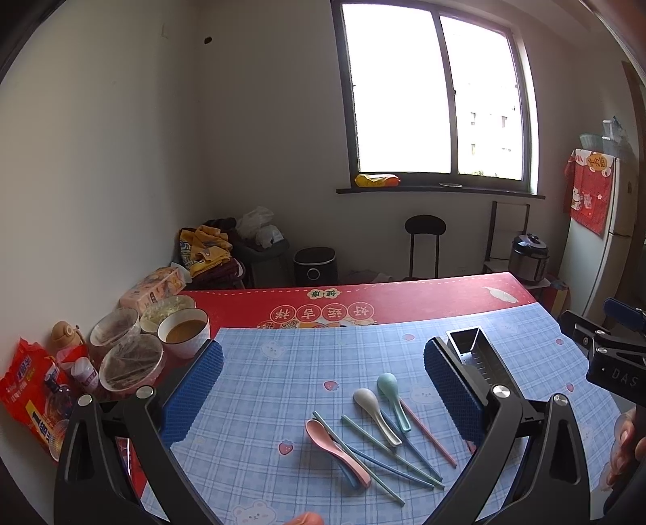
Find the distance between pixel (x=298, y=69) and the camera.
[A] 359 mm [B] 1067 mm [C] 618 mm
[B] 1067 mm

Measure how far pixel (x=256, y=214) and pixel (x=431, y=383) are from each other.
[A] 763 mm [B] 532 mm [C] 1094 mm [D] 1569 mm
[C] 1094 mm

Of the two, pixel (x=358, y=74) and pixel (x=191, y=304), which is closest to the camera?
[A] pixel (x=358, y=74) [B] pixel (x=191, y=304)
[B] pixel (x=191, y=304)

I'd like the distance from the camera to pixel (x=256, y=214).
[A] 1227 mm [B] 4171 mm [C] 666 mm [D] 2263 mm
[A] 1227 mm

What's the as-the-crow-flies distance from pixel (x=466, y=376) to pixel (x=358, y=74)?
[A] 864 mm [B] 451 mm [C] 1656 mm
[C] 1656 mm

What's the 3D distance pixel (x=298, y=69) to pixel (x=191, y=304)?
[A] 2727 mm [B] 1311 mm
[B] 1311 mm

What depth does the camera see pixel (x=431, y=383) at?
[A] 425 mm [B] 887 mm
[A] 425 mm

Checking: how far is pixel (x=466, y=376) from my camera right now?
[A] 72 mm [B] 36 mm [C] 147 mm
[A] 72 mm

